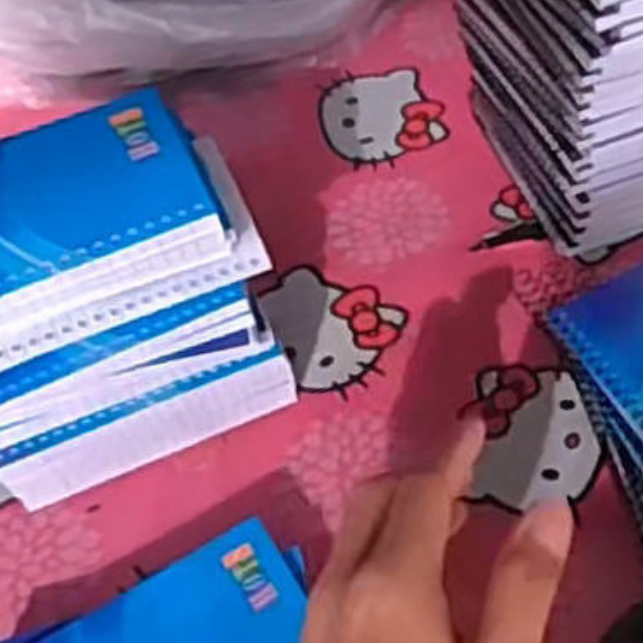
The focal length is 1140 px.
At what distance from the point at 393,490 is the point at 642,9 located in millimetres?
242

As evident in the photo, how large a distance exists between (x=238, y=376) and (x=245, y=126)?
230 millimetres

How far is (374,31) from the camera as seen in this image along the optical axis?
29.24 inches

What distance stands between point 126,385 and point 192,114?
269 mm

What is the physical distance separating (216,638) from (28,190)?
193 millimetres

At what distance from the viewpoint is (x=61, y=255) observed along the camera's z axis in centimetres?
42.9

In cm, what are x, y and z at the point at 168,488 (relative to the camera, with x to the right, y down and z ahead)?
(-7.1, 7.8, 55.9)

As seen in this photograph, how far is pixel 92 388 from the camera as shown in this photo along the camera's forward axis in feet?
1.660

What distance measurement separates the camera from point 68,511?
56.2 centimetres

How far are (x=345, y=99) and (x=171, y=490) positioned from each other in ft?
0.930

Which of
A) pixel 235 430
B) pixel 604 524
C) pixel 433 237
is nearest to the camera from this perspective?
pixel 604 524

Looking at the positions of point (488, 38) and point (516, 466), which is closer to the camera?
point (516, 466)

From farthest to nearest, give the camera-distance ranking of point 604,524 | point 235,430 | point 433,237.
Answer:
point 433,237 → point 235,430 → point 604,524

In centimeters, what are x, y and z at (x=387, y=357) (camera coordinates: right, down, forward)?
(3.4, 1.8, 58.8)

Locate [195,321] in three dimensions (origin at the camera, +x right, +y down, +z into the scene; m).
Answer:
(-0.053, -0.001, 0.502)

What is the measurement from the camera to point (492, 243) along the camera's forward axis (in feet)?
2.039

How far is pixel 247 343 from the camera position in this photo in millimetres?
509

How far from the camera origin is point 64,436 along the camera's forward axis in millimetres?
520

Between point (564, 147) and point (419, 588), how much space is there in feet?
0.930

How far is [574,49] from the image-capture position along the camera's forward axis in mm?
503

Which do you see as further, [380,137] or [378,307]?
[380,137]

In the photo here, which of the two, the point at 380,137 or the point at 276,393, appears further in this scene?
the point at 380,137

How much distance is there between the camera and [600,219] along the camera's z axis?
59.1cm
